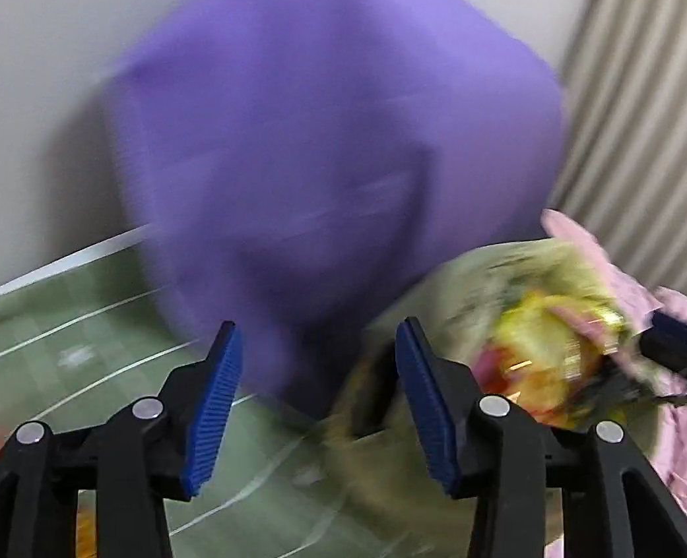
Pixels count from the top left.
how far away is the spot at 350,502 from the camera in this shot
Answer in mm. Answer in JSON. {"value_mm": 232}
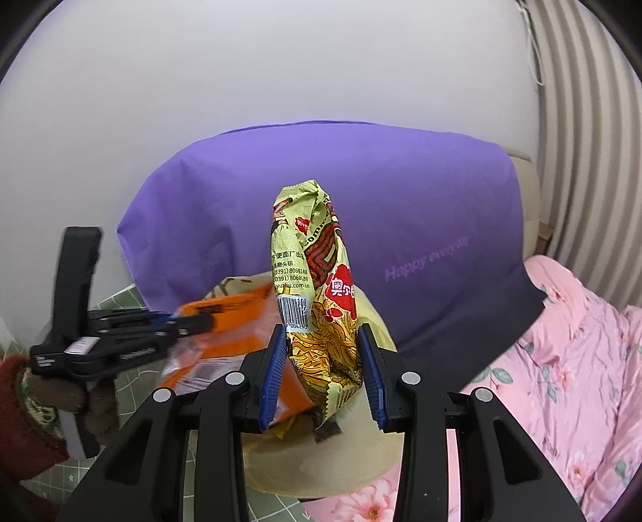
how far away is the spot at 344,458 from the camera in this shot
Answer in mm. Answer in JSON. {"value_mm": 162}
